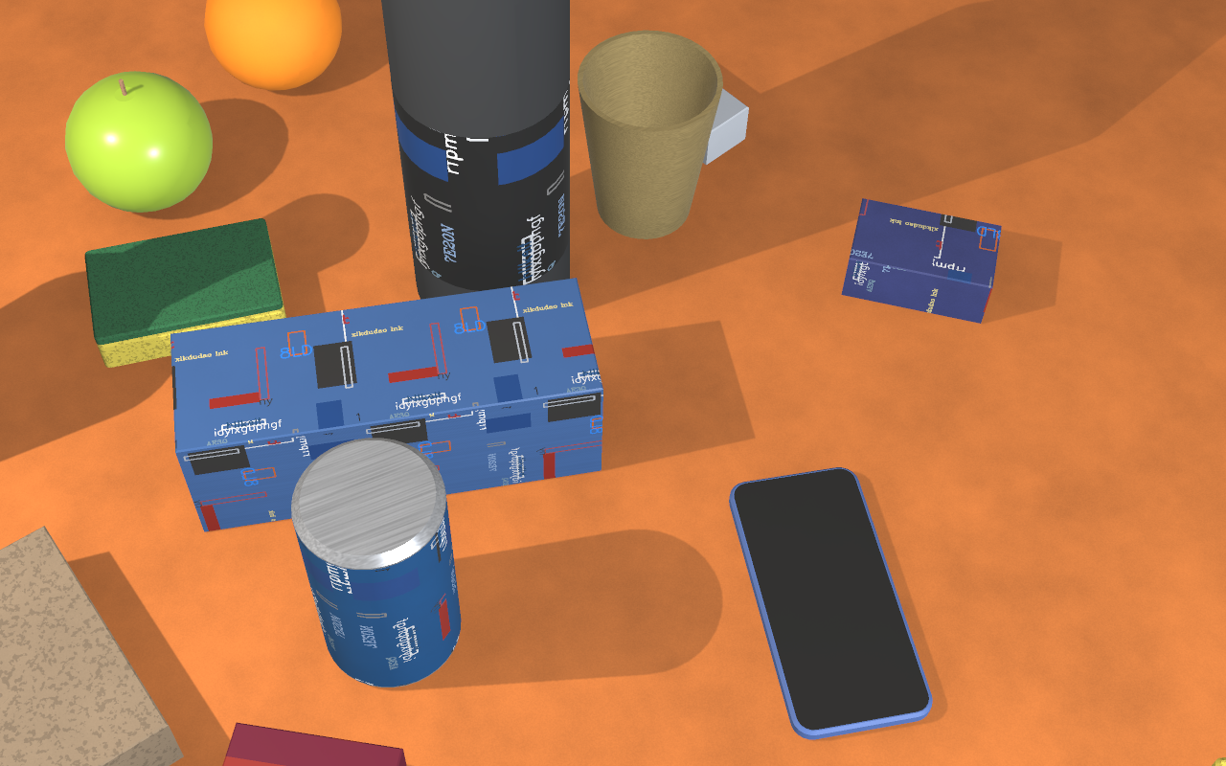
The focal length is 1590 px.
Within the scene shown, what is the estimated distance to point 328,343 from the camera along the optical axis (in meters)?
0.784

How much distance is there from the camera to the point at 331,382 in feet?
2.527

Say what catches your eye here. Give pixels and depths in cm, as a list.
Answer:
- sponge (180, 288): 86.3 cm
- box (391, 379): 77.2 cm

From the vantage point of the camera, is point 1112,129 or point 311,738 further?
point 1112,129

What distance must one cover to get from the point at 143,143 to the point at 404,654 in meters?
0.339

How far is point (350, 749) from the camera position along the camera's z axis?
70.7 cm

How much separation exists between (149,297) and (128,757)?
26.6cm

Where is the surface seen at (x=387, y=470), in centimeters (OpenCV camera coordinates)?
(-9.7, 3.8, 68.4)

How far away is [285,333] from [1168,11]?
0.635 m

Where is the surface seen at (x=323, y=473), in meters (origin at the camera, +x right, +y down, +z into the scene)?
(-0.125, 0.039, 0.682)

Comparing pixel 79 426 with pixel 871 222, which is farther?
pixel 871 222

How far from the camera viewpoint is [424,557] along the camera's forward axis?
67.5cm

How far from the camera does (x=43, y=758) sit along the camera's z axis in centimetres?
69.4

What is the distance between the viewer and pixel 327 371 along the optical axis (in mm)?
774

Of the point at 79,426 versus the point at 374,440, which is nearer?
the point at 374,440

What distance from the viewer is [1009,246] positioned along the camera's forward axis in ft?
3.050

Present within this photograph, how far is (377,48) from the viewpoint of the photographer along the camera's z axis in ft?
3.340

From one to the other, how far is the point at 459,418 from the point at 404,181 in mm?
138
